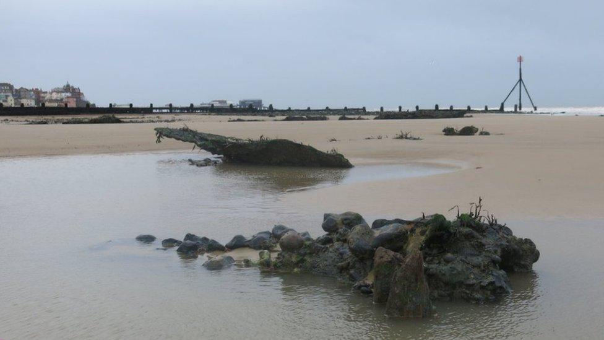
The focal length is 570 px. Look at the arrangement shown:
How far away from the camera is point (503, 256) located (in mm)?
3939

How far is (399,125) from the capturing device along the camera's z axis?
25016 mm

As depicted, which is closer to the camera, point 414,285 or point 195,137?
point 414,285

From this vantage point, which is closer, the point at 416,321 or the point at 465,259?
the point at 416,321

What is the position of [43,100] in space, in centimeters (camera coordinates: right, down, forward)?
(-3368, -912, 7469)

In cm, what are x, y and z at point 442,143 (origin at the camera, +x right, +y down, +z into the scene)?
(358, -66, 1463)

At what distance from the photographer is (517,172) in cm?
849

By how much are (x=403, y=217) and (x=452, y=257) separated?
1.91 meters

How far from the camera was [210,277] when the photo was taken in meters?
4.00

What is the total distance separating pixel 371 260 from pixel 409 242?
11.5 inches

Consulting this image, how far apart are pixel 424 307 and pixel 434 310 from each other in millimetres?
120

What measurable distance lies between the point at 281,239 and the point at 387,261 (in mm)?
1086

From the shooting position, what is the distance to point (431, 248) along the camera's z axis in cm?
389

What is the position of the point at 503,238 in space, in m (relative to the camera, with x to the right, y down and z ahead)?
(1.42, 0.48, 4.03)

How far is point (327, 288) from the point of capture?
377cm

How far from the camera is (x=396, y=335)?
9.76 feet

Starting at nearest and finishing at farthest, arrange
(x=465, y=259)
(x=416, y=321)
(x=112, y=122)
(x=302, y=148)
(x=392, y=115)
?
(x=416, y=321), (x=465, y=259), (x=302, y=148), (x=112, y=122), (x=392, y=115)

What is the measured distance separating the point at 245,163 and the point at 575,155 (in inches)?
245

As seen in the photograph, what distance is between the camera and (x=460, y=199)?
21.4 ft

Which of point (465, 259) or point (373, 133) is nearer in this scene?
point (465, 259)

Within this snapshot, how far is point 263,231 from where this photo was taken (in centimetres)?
514

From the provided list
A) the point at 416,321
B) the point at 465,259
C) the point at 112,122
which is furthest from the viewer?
the point at 112,122

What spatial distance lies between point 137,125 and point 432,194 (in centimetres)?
2018
